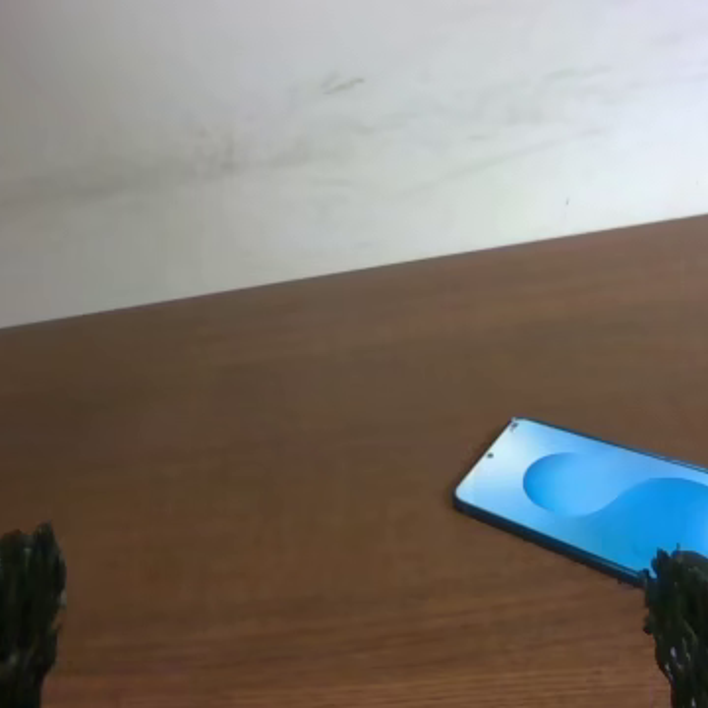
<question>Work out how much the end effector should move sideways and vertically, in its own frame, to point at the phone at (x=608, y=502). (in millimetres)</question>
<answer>Go 118 millimetres right and 129 millimetres down.</answer>
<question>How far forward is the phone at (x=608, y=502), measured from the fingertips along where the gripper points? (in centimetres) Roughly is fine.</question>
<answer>It's 18 centimetres.</answer>
